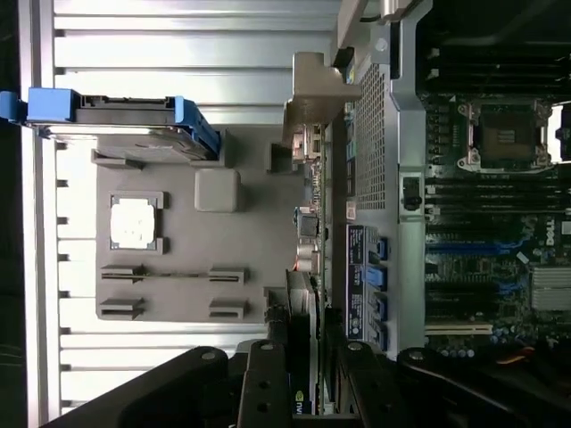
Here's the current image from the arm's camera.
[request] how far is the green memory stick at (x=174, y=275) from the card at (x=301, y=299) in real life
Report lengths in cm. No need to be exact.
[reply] 25 centimetres
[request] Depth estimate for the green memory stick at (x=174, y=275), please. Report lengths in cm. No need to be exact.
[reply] 37 centimetres
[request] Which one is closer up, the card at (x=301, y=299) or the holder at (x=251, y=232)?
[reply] the card
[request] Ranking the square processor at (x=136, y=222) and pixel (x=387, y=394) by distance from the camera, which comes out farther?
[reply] the square processor at (x=136, y=222)
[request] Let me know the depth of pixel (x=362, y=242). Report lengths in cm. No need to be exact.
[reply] 36 centimetres
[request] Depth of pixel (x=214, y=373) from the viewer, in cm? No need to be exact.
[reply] 10 centimetres
